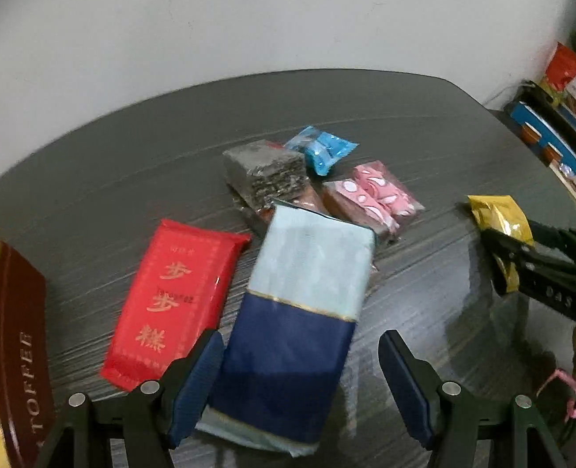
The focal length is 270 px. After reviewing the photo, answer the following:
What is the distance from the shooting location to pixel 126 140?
0.233 meters

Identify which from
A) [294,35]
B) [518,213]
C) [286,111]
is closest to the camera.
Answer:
[518,213]

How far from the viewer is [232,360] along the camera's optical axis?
106 millimetres

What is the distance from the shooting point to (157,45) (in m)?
0.238

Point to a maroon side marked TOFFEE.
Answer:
[25,360]

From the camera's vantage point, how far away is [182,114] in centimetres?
25.9

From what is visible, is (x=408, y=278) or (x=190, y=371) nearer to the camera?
(x=190, y=371)

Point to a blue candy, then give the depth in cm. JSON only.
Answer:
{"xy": [321, 150], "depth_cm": 19.1}

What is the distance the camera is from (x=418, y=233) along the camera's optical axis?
7.24 inches

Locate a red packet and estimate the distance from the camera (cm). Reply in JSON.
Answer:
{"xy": [179, 302], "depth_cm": 12.7}

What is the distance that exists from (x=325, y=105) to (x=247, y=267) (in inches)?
8.64

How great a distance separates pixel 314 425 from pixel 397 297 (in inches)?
3.65

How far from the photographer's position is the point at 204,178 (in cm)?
20.1

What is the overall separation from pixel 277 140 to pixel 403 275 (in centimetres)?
15.7

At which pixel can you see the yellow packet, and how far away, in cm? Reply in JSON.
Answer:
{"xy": [497, 216], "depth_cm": 17.6}

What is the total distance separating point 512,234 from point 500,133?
0.313 metres

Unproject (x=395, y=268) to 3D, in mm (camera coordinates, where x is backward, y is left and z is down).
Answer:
(-165, -69, 21)

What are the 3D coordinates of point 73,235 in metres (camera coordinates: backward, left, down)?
(-0.163, 0.167, -0.003)

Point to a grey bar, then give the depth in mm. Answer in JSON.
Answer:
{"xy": [263, 174], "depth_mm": 148}

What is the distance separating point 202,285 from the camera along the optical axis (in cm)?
13.4

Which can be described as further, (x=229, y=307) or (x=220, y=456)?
(x=229, y=307)

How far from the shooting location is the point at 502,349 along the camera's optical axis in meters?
0.132
